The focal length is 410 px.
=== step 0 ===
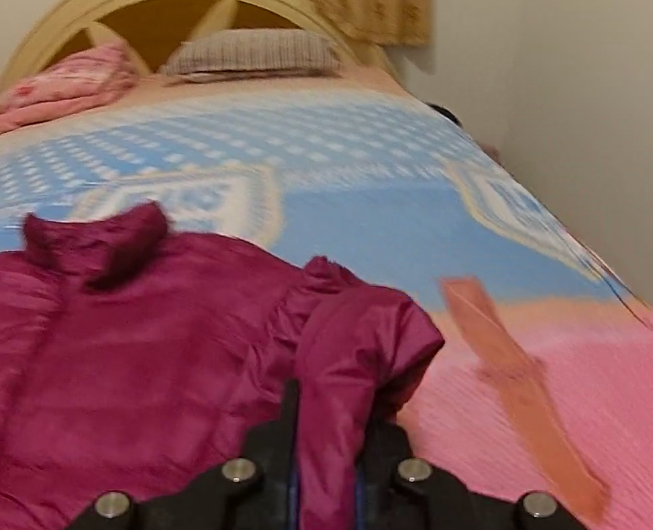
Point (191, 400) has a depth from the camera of 246 mm.
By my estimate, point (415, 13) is 1497 mm from the camera.
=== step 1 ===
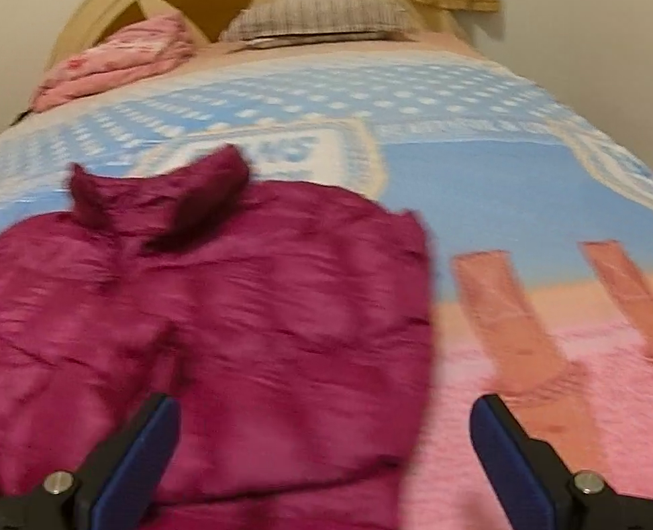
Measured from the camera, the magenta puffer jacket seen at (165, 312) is 241 mm away.
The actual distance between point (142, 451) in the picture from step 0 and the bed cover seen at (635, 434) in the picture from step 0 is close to 371 mm.
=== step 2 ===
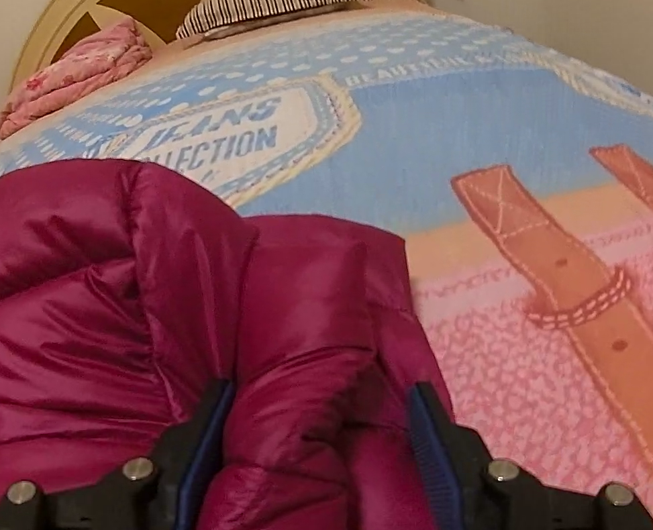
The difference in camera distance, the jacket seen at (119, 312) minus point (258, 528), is 42 mm.
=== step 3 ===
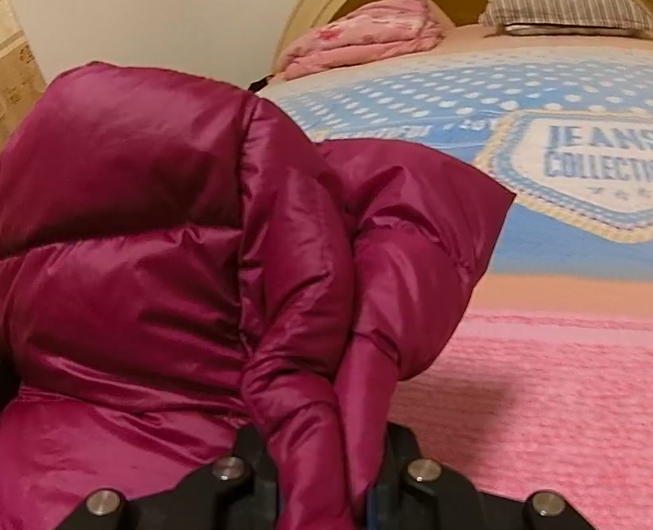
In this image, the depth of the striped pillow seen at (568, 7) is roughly 961 mm.
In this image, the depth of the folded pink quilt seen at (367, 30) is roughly 1221 mm.
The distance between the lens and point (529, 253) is 297 mm.
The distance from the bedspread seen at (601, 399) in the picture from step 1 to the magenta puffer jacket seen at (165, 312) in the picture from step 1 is 266 mm.
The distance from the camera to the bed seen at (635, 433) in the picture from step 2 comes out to 106 mm.
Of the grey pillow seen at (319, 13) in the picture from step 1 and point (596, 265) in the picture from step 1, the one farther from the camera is the grey pillow seen at (319, 13) in the picture from step 1.
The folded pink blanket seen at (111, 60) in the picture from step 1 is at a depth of 1112 mm.
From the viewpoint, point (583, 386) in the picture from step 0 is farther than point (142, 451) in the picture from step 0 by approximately 77 mm.
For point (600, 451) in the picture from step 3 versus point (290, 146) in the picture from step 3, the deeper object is point (600, 451) in the picture from step 3.
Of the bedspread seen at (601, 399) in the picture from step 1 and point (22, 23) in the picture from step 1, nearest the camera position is the bedspread seen at (601, 399) in the picture from step 1.
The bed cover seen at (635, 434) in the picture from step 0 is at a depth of 246 mm.
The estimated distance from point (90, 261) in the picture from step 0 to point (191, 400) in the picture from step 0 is 253 mm.
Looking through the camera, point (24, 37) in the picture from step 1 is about 1371 mm away.
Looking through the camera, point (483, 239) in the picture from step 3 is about 117 mm away.
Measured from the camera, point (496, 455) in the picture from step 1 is 87 mm away.
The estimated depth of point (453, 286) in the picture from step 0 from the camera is 404 mm.
